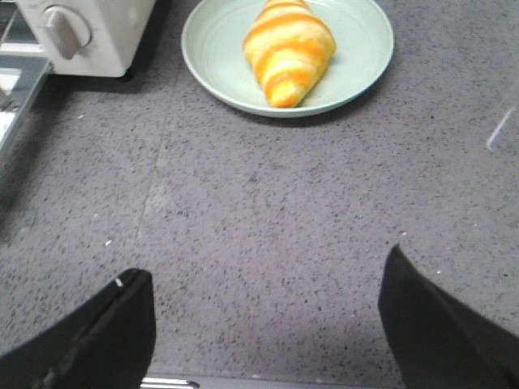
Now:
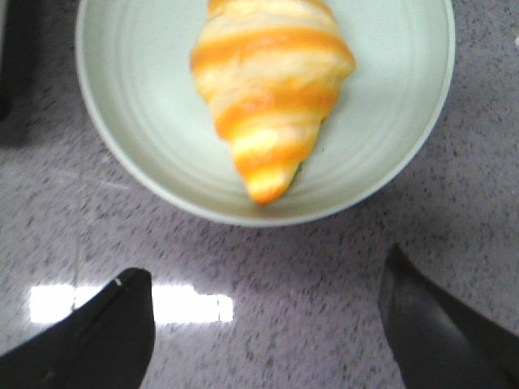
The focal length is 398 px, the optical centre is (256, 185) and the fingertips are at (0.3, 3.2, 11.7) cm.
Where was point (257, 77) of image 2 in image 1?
[280, 35]
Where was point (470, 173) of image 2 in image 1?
[416, 112]
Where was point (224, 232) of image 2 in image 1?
[255, 137]
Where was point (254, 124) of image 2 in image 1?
[277, 59]
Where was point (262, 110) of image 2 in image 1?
[282, 50]
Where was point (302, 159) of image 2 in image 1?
[306, 87]
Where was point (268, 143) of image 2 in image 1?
[285, 68]
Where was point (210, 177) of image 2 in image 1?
[249, 103]
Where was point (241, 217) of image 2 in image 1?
[267, 108]
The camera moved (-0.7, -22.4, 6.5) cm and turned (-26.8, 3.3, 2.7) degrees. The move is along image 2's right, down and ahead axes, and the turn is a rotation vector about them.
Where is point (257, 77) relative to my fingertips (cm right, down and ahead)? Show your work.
In image 1: (280, 35)
Lens distortion: small
Without the rotation = (280, 35) rotated by (26.8, -3.3, -2.7) degrees = (246, -249)
Parallax in y = -249 - 77 = -326 px
Pixels from centre = -249 - 185 = -434 px
Depth = (focal length × move down - pixels from centre × move ahead) / parallax = (398 × (-22.4) - (-434) × 6.5) / (-326) = (-8915.2 - (-2821)) / (-326) = -6094.2 / (-326) = 18.7 cm
Right of the camera = (x - centre x) × depth / focal length = (257 - 256) × 18.7 / 398 = 0.0 cm
Down from the camera = (y - centre y) × depth / focal length = (77 - 185) × 18.7 / 398 = -5.1 cm
Offset = (right, down, depth) - fingertips = (0.0, -5.1, 18.7) - (0.3, 3.2, 11.7) = (-0.3, -8.3, 7.0) cm
Between the fingers? no
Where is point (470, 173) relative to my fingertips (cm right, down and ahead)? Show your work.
In image 1: (416, 112)
Lens distortion: small
Without the rotation = (416, 112) rotated by (26.8, -3.3, -2.7) degrees = (414, -122)
Parallax in y = -122 - 173 = -295 px
Pixels from centre = -122 - 185 = -307 px
Depth = (focal length × move down - pixels from centre × move ahead) / parallax = (398 × (-22.4) - (-307) × 6.5) / (-295) = (-8915.2 - (-1995.5)) / (-295) = -6919.7 / (-295) = 23.5 cm
Right of the camera = (x - centre x) × depth / focal length = (470 - 256) × 23.5 / 398 = 12.6 cm
Down from the camera = (y - centre y) × depth / focal length = (173 - 185) × 23.5 / 398 = -0.7 cm
Offset = (right, down, depth) - fingertips = (12.6, -0.7, 23.5) - (0.3, 3.2, 11.7) = (12.3, -3.9, 11.8) cm
Between the fingers? no
